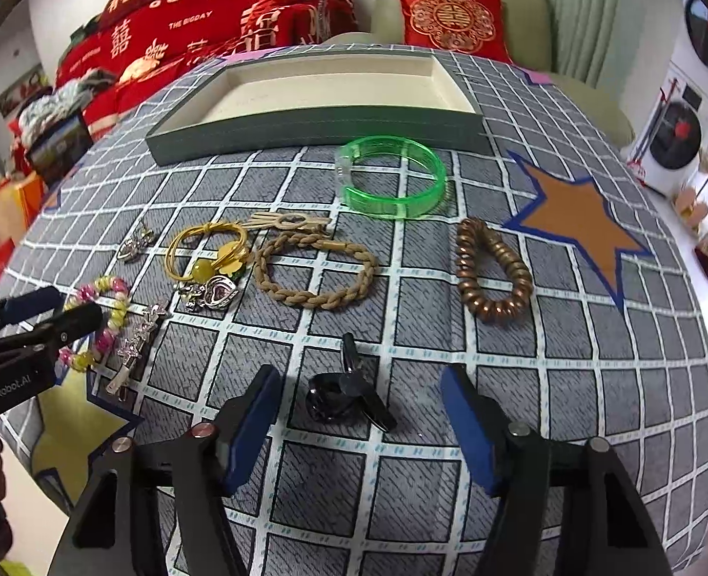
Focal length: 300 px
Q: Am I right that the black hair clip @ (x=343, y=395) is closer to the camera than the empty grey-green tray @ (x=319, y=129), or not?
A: Yes
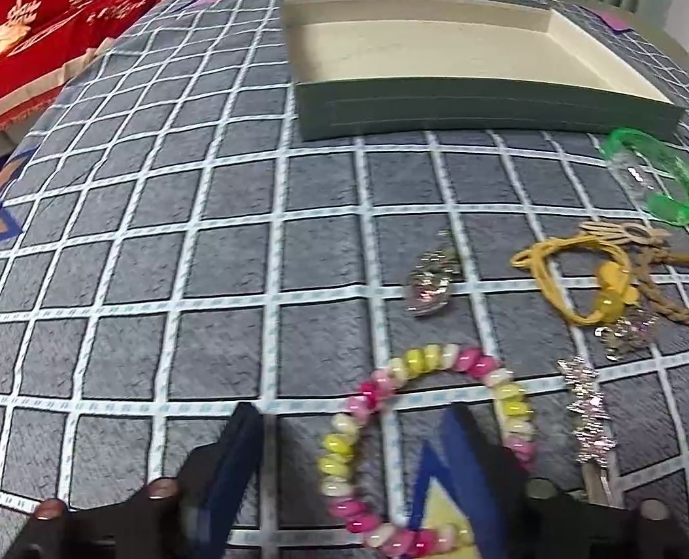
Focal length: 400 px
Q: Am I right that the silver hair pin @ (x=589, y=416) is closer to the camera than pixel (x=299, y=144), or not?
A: Yes
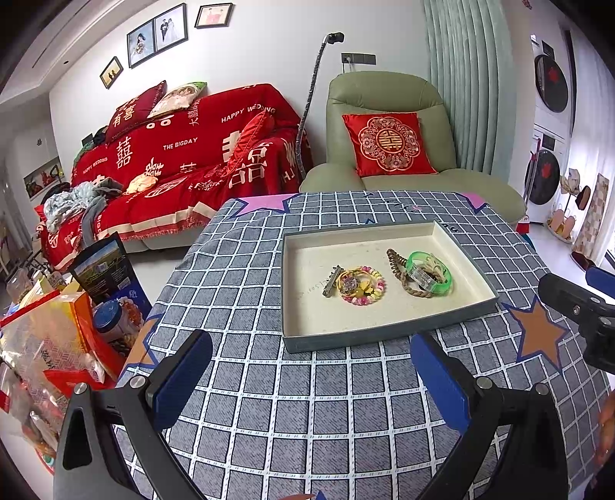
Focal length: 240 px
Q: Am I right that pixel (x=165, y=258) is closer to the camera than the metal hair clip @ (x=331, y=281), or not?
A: No
